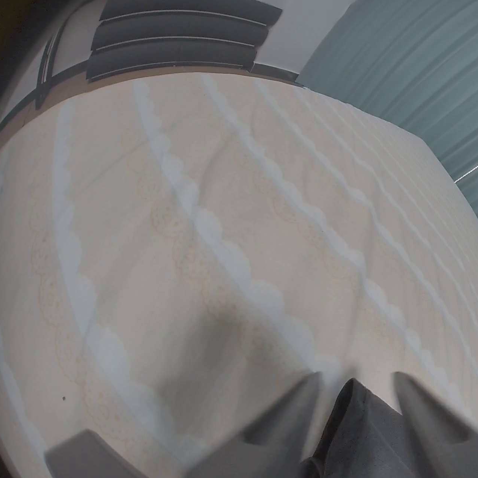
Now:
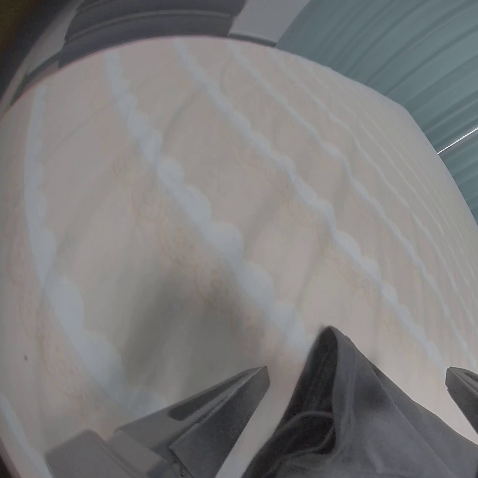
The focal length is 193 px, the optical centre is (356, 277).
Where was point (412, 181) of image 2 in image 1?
[434, 218]
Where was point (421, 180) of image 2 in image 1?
[442, 216]
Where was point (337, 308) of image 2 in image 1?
[366, 358]
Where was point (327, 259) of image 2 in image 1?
[357, 311]
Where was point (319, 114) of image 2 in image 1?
[344, 158]
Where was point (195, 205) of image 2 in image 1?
[235, 263]
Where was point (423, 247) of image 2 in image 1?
[445, 287]
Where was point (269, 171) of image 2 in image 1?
[302, 225]
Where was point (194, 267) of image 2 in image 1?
[237, 326]
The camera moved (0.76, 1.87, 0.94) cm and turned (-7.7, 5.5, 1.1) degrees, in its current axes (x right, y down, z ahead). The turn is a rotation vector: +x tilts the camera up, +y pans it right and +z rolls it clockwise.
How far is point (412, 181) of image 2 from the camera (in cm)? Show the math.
Match in image 1: (434, 218)
Lens distortion: too large to triangulate
Estimated depth ~ 34.1 cm
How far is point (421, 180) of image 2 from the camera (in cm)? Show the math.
Match in image 1: (442, 216)
Lens distortion: too large to triangulate
Estimated depth ~ 38.6 cm
